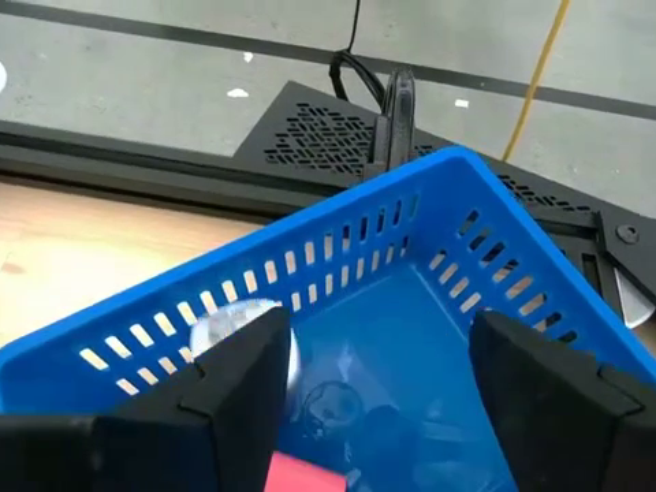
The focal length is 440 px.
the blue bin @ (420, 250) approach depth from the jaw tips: 76 millimeters
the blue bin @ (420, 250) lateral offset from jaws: right 24 millimeters
